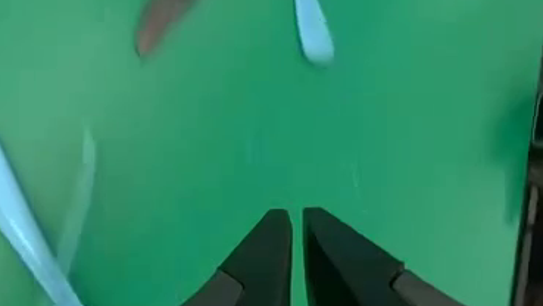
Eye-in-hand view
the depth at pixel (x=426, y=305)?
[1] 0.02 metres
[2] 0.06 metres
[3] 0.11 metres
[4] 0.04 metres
[2] 0.06 metres
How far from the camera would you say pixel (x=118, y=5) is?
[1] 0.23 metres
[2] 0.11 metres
[1] 0.23 metres
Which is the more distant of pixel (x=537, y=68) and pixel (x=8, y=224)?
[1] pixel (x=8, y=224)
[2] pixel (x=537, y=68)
[2] pixel (x=537, y=68)
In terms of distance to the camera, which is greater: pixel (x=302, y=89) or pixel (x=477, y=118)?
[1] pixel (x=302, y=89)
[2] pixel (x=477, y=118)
[2] pixel (x=477, y=118)
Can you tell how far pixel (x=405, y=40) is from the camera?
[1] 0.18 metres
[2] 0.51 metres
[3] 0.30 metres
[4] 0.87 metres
[3] 0.30 metres
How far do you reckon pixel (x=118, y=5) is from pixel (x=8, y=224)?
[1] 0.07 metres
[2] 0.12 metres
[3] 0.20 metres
[2] 0.12 metres
